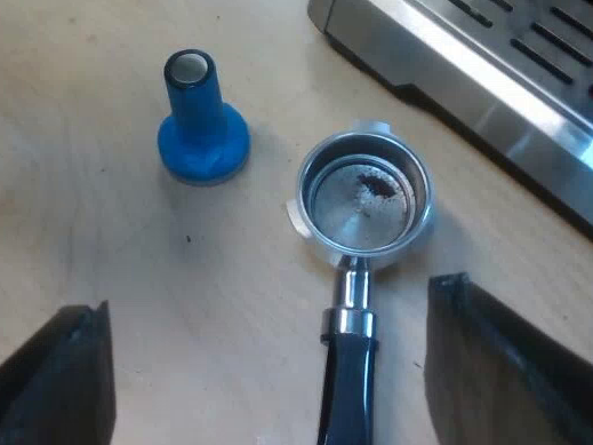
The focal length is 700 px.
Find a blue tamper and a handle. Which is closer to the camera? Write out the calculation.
Blue tamper: pixel (203, 140), depth ≈ 36.3 cm
Handle: pixel (346, 420), depth ≈ 29.0 cm
Comparison: 29.0 < 36.3
Answer: handle
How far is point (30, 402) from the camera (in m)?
0.083
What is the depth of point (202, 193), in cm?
37.9
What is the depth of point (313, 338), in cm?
33.8
